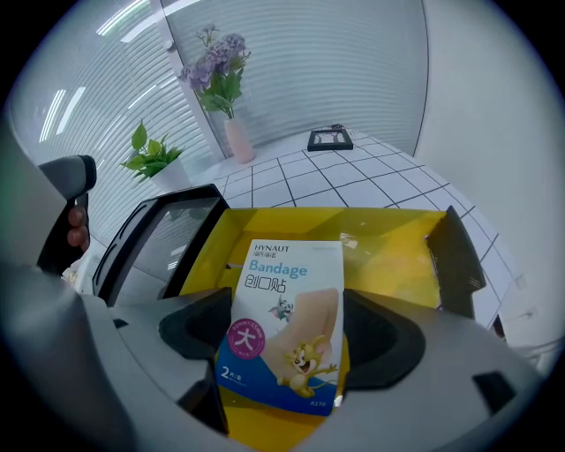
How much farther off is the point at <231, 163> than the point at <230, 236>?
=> 22.0 centimetres.
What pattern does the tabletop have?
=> A grid of dark lines on white
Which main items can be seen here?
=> Bandage box, yellow bin, green potted plant, vase of purple flowers, small black frame-like object, blinds
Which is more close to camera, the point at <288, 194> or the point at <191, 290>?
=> The point at <191, 290>.
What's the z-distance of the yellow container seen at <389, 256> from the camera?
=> 11.6 centimetres.
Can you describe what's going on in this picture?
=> A gripper with dark pads is holding a small box of bandages with cartoon characters on it, above a yellow bin with dark ends. Behind it is a white surface marked with a grid, with a green plant and a vase of purple flowers in front of closed blinds.
